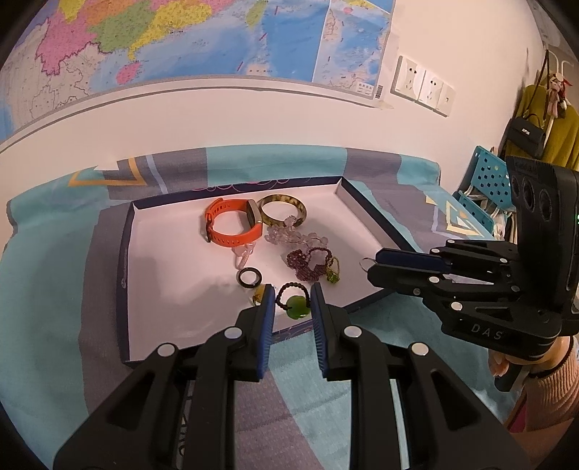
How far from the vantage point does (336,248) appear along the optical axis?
25.7 cm

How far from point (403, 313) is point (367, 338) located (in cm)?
16.3

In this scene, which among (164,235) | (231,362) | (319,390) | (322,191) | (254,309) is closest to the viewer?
(231,362)

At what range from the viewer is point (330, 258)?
228 millimetres

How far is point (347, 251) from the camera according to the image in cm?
25.7

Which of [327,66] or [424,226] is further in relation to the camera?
[424,226]

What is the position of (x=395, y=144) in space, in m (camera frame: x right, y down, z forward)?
(0.245, -0.209, 0.452)

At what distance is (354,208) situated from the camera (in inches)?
12.40

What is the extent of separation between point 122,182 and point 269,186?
22.9 cm

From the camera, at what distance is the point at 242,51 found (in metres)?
0.23

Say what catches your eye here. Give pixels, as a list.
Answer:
- dark cord (294, 285)
- small green-beaded ring (333, 275)
- black handbag (527, 136)

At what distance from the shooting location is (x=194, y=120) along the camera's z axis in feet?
0.89

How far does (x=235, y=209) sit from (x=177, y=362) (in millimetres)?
223

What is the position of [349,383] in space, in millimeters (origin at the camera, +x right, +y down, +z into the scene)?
(47, 121, 146)

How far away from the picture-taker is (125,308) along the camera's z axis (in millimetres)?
133

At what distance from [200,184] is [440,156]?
67.0 cm

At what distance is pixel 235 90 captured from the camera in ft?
0.87

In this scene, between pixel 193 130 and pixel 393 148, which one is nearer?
pixel 193 130
